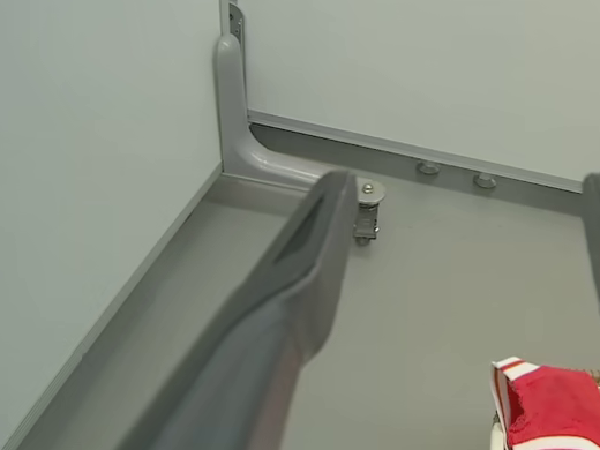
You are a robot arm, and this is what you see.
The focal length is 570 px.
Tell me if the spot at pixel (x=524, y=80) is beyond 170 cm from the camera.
No.
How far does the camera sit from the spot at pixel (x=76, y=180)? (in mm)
522 mm.
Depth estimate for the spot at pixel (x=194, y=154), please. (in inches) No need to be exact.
29 in.
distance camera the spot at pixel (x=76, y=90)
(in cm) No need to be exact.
49 cm.
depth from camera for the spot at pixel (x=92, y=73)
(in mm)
507 mm.
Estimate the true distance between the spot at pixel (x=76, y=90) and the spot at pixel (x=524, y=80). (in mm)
544 mm.
